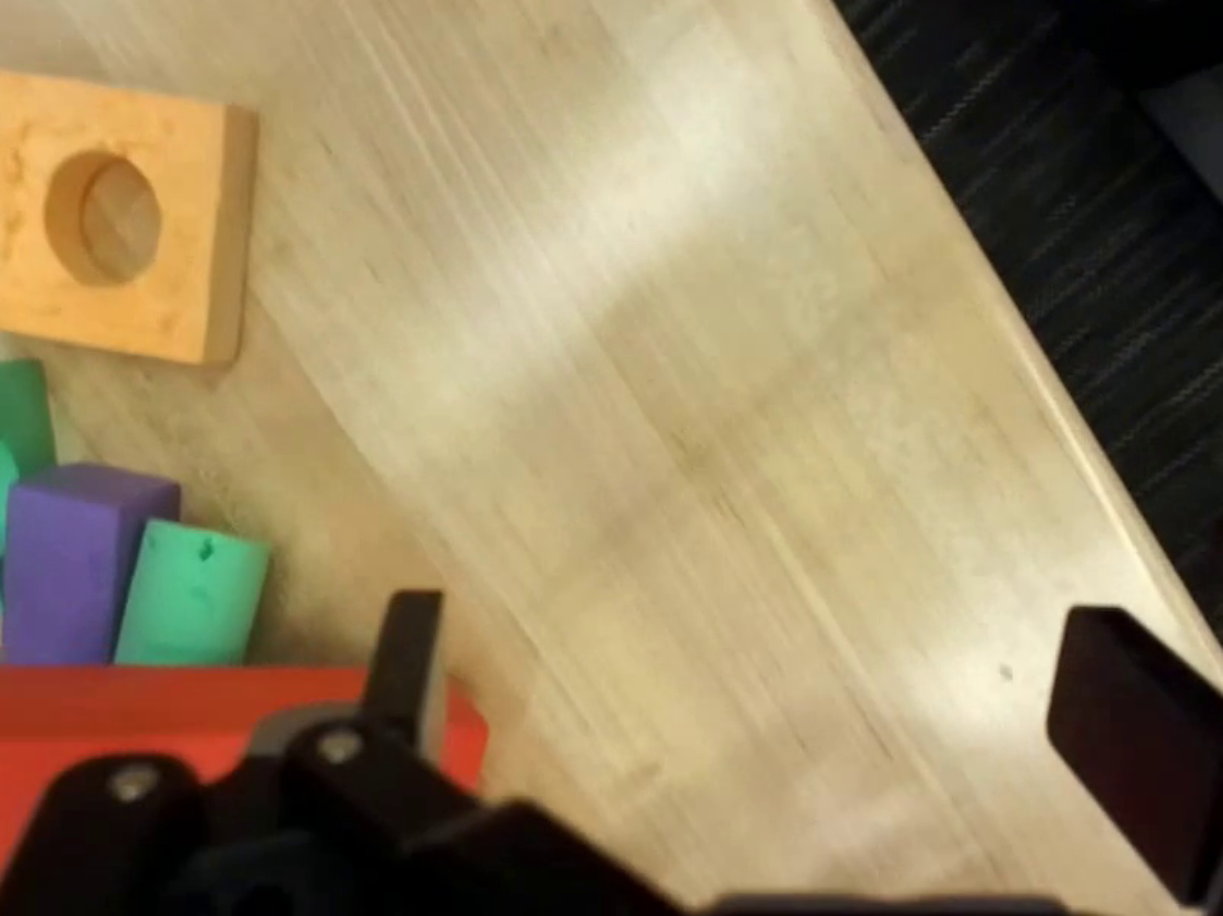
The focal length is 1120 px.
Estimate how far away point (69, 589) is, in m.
0.333
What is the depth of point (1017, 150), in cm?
120.8
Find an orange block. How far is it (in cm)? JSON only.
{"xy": [70, 128], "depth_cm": 32.4}
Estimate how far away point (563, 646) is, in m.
0.350
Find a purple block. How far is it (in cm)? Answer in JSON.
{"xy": [84, 505], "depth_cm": 32.8}
